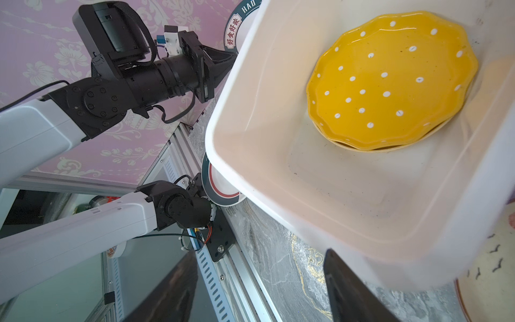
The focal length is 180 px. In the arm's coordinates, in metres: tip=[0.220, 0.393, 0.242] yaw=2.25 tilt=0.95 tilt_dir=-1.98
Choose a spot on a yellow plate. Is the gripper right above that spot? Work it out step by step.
Yellow plate: at (392, 76)
Spot straight below the gripper: (339, 236)
Offset right in the image ≈ 0.106 m
Offset up in the image ≈ 0.203 m
Image right, in the arm's axes = (cos(yaw), sin(yaw)) = (cos(2.25), sin(2.25)) = (-0.628, 0.778)
Image up, in the arm's axes = (-sin(yaw), cos(yaw)) = (-0.778, -0.628)
Move = offset right · image right + offset up · image up = 0.106 · (-0.628, 0.778) + 0.203 · (-0.778, -0.628) = (-0.225, -0.045) m
Target = tip + move = (0.220, 0.393) + (-0.225, -0.045) = (-0.005, 0.348) m
Length of the move = √((-0.225)² + (-0.045)²) = 0.229 m
Lined up (within 0.02 m)? 0.229 ≥ 0.02, so no
